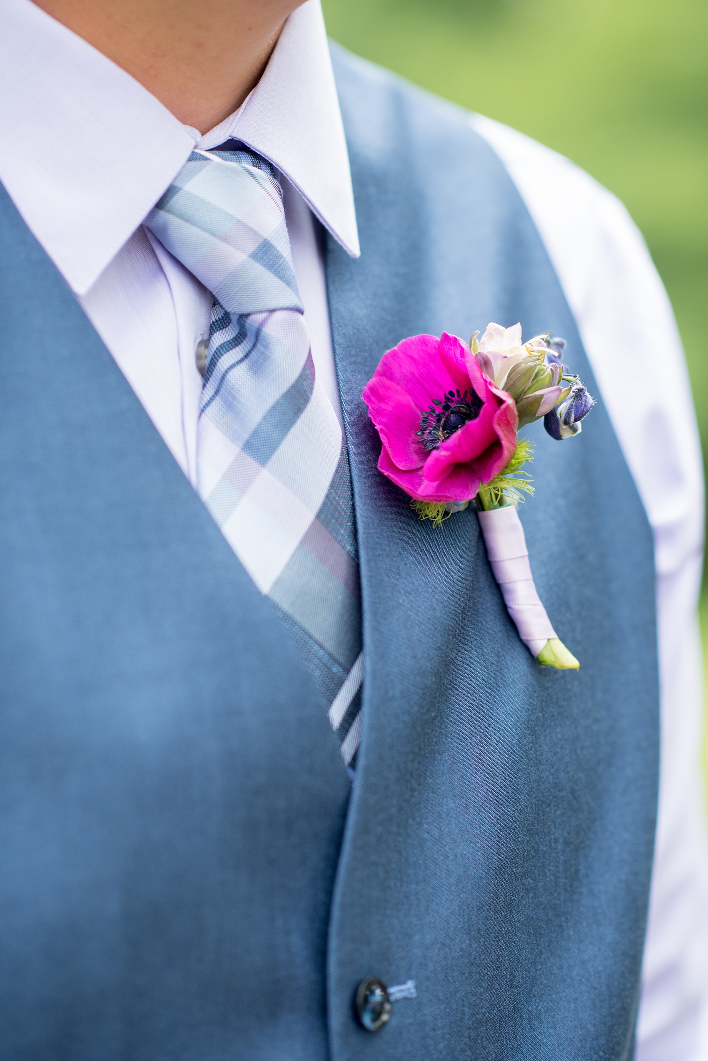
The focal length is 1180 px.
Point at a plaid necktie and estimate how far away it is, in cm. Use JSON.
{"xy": [268, 417], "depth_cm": 31.9}
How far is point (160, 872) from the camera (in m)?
0.28
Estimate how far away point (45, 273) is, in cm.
29.9
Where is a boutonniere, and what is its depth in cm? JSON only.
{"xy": [478, 445], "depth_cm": 31.5}
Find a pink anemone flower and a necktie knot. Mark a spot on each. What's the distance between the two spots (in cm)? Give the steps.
Pink anemone flower: at (440, 419), depth ≈ 32.9 cm
Necktie knot: at (230, 230), depth ≈ 32.3 cm
Difference across the image ≈ 7.7 cm
Depth difference = 32.9 - 32.3 = 0.6 cm
Distance = √(difference across the image² + depth difference²) = √(7.7² + 0.6²) = 7.7 cm
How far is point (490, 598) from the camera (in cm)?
35.9
